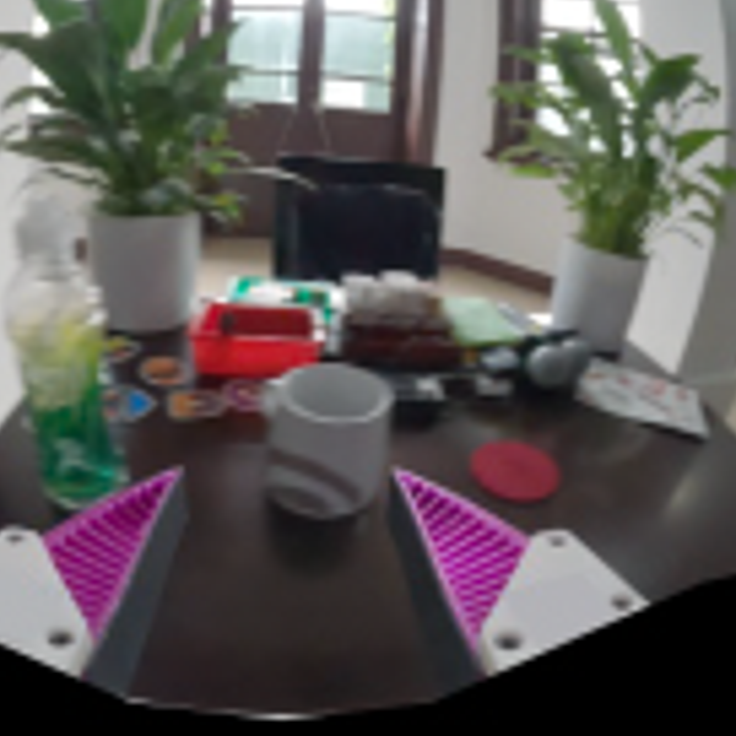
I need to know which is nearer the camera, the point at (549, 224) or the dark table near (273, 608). The dark table near (273, 608), I think.
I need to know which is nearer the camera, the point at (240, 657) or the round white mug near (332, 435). The point at (240, 657), I think.
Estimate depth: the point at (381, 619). It's roughly 25.1 centimetres from the lens.
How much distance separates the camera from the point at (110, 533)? 10.6 centimetres, roughly.
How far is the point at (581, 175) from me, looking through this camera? About 59.5 centimetres.
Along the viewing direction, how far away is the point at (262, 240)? The depth is 355.0 centimetres.
